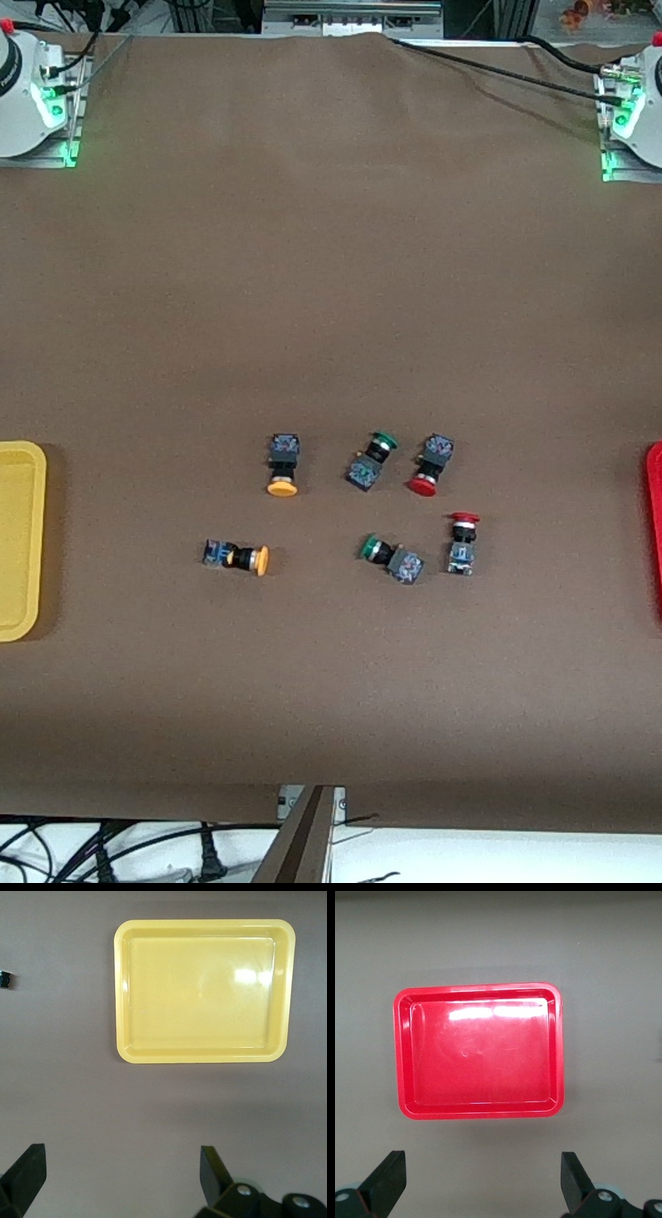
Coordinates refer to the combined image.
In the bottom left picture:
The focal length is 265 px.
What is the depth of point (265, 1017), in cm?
53.2
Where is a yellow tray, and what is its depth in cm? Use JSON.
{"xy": [204, 990], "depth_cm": 52.1}
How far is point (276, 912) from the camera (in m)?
0.495
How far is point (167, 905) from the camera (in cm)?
49.2
